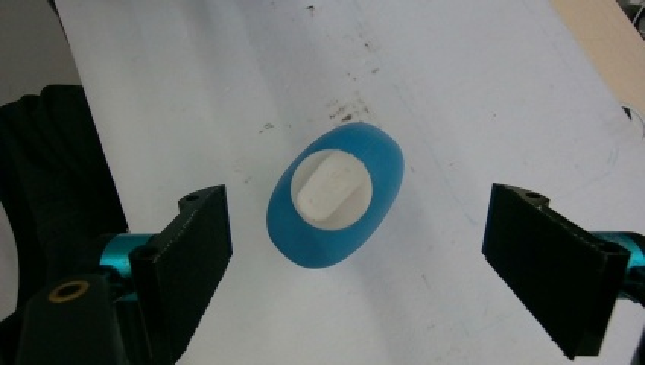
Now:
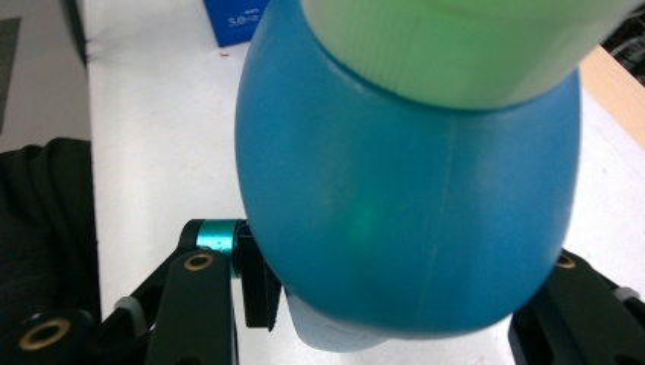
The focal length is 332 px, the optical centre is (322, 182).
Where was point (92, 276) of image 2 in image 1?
[115, 208]
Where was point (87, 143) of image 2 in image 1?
[80, 89]
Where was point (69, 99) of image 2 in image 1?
[33, 27]
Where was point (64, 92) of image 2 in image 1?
[25, 18]
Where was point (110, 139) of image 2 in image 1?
[101, 87]
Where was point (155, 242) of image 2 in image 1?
[163, 178]
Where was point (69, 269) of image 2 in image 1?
[95, 205]
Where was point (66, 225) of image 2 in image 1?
[81, 169]
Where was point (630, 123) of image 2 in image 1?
[588, 35]
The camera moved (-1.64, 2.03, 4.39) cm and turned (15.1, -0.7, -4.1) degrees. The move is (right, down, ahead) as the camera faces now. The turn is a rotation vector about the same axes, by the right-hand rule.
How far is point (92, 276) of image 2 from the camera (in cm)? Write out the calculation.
In image 1: (115, 208)
Lens distortion: small
With the camera's turn undone = (115, 208) rotated by (-15.1, 0.7, 4.1) degrees = (106, 284)
Disparity in x = 106 − 92 = 14 px
Pixels from centre = 106 − 322 = -216 px
Depth = (focal length × move right − pixels from centre × move ahead) ÷ disparity = (332 × (-1.64) − (-216) × 4.39) ÷ 14 = (-544.48 − (-948.24)) ÷ 14 = 403.76 ÷ 14 = 28.8 cm
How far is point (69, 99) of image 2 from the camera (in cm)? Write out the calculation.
In image 1: (33, 27)
Lens distortion: small
With the camera's turn undone = (33, 27) rotated by (-15.1, 0.7, 4.1) degrees = (72, 107)
Disparity in y = 107 − 99 = 8 px, too small to triangulate
Depth ≈ 121.3 cm
